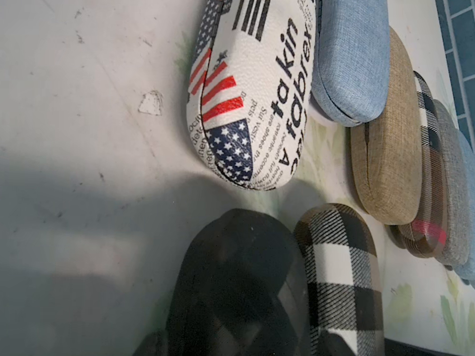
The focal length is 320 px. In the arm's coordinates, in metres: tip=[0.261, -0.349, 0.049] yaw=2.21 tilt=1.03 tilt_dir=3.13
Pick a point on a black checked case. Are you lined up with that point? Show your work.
Black checked case: pixel (240, 271)
Going straight down, the gripper lands at: (241, 337)
Error right in the image ≈ 0.002 m
Error up in the image ≈ 0.017 m
Image right, in the arm's axes = (cos(yaw), sin(yaw)) = (cos(2.21), sin(2.21)) = (-0.597, 0.803)
Image up, in the arm's axes = (-sin(yaw), cos(yaw)) = (-0.803, -0.597)
Move = error right × image right + error up × image up = 0.002 × (-0.597, 0.803) + 0.017 × (-0.803, -0.597) = (-0.015, -0.009) m
New position = tip + move = (0.261, -0.349) + (-0.015, -0.009) = (0.246, -0.358) m
Distance to move = √((-0.015)² + (-0.009)²) = 0.017 m
Lined up (within 0.02 m)? 0.017 < 0.02, so yes
